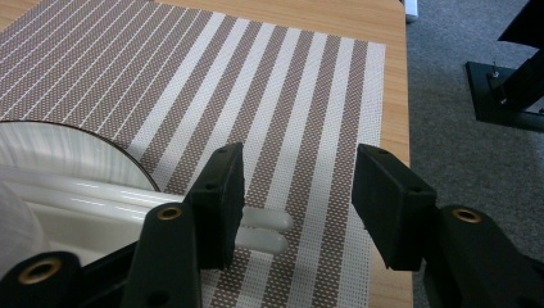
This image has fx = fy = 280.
Pixel (x=14, y=66) lies at roughly 203 millimeters from the camera.
Measured from the camera, the farther of pixel (x=51, y=26) and pixel (x=398, y=199) is pixel (x=51, y=26).
Between pixel (x=402, y=263) and pixel (x=484, y=26), the greater distance from the camera belongs to pixel (x=484, y=26).
Measured from the camera, pixel (x=367, y=150) is 92 millimeters away.
Pixel (x=51, y=26) and pixel (x=398, y=199) sit about 290 millimeters from each other.
